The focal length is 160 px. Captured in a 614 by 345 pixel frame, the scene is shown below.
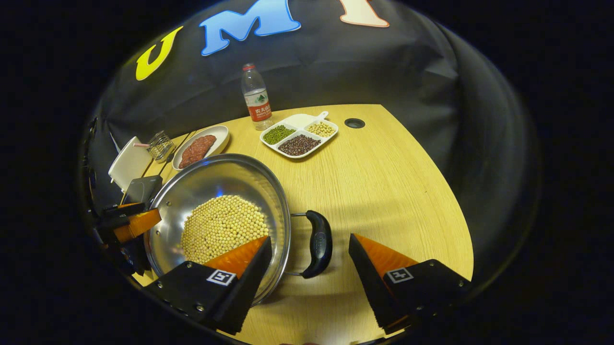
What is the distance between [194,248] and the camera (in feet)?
0.599

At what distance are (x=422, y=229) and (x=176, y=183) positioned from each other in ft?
1.407

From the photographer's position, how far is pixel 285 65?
356mm

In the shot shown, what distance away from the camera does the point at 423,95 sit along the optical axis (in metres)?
0.354

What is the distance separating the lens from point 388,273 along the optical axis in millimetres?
65

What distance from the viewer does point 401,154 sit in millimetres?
274

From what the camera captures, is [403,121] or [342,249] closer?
[342,249]

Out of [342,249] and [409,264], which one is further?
[342,249]

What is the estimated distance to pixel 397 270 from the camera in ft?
0.218

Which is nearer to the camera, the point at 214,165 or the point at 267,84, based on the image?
the point at 214,165

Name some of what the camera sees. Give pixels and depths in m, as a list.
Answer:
- pot (216, 177): 0.246 m

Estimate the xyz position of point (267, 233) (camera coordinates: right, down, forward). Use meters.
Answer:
(-0.057, 0.094, 0.202)

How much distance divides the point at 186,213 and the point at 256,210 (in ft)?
0.521

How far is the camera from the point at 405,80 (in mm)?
346

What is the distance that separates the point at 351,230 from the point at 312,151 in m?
0.195

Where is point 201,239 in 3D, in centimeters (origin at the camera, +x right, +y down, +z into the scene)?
(-18.2, 12.3, 19.6)

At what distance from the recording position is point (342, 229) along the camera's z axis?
19.3cm

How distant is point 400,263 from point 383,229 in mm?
113
